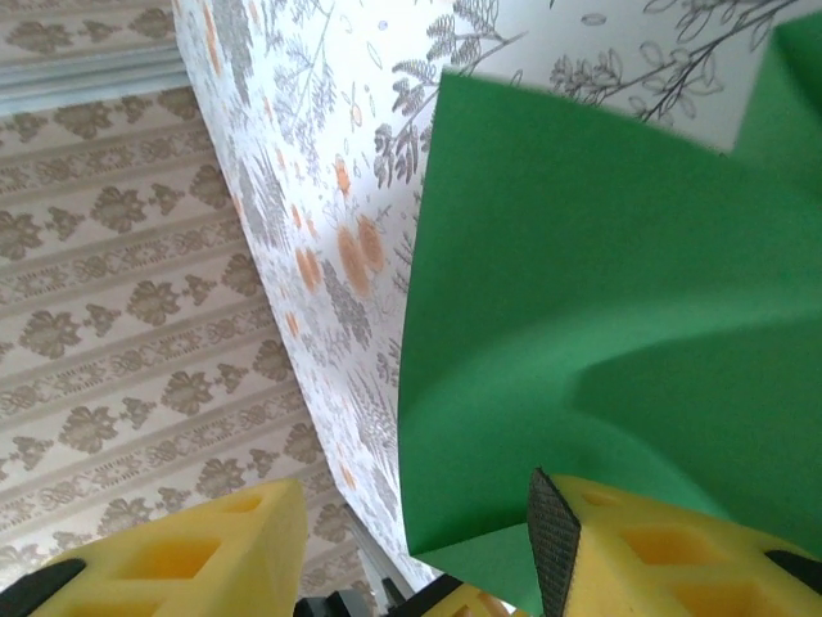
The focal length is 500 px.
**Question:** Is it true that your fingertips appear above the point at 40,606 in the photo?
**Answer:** yes

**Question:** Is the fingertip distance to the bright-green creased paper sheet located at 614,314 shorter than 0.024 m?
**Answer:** no

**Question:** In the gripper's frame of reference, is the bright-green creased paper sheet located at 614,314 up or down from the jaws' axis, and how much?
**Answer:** 0.029 m up

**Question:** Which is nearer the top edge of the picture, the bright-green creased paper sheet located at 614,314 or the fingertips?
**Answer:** the bright-green creased paper sheet located at 614,314

